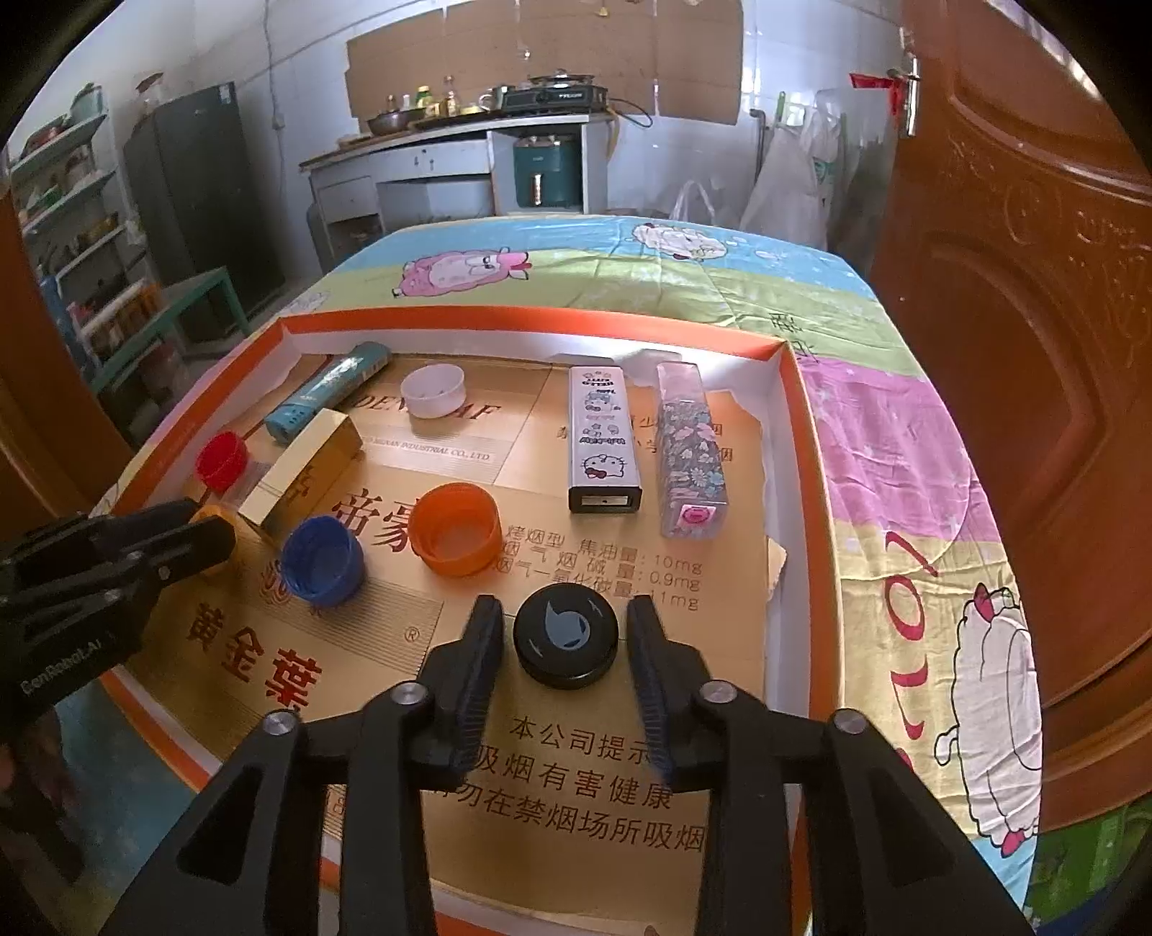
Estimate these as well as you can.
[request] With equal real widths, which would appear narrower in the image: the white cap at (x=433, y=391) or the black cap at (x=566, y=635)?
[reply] the white cap
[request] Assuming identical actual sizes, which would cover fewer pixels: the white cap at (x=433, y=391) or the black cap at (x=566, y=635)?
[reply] the white cap
